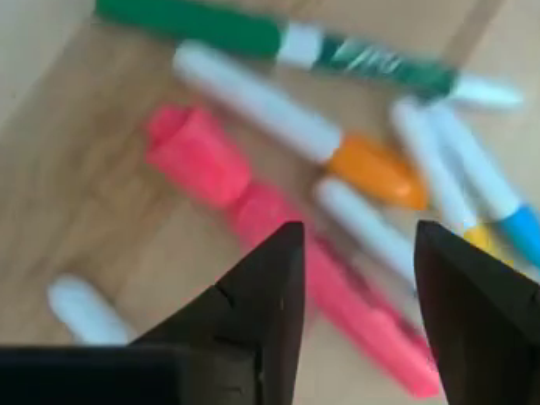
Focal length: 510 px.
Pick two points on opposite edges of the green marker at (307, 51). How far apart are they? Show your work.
Physical size ≈ 1.2 cm
Edge pixels: (303, 68), (314, 27)
Size in the image = √((314 - 303)² + (68 - 27)²) = 42 px
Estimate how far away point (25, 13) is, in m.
0.119
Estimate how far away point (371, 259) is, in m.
0.169
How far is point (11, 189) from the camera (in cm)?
12.4
